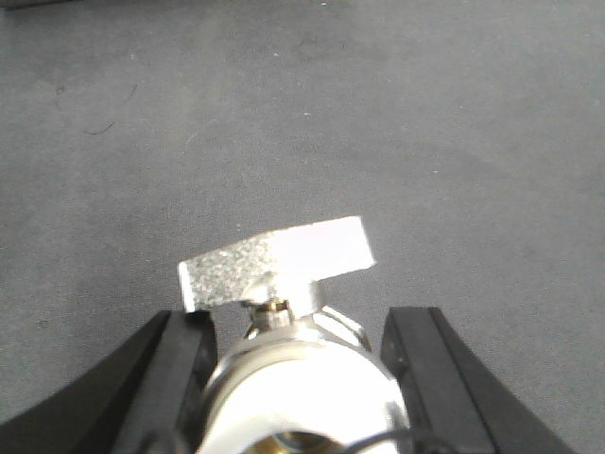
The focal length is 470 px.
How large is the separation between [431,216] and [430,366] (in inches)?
15.89

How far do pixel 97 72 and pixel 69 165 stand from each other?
0.533ft

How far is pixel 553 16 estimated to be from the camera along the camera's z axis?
2.244 feet

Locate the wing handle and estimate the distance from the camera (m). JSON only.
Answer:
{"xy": [279, 260], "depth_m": 0.104}

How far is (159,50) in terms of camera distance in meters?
0.648

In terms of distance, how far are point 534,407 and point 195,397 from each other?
0.405 meters

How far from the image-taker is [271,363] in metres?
0.091

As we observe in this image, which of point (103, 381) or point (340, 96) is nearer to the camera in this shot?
point (103, 381)

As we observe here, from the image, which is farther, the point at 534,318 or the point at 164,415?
the point at 534,318

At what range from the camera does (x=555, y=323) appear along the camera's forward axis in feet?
1.306

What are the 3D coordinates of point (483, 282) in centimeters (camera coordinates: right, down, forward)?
(17.4, 6.9, 42.5)

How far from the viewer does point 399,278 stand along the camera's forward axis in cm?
43.2

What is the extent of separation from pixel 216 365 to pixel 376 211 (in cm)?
39.2

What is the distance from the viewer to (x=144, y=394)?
0.279 ft

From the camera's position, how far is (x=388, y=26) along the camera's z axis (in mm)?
677

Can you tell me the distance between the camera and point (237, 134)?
554 mm

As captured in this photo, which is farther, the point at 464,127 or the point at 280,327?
the point at 464,127

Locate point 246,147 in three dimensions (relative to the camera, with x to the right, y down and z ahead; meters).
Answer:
(-0.053, -0.069, 0.541)
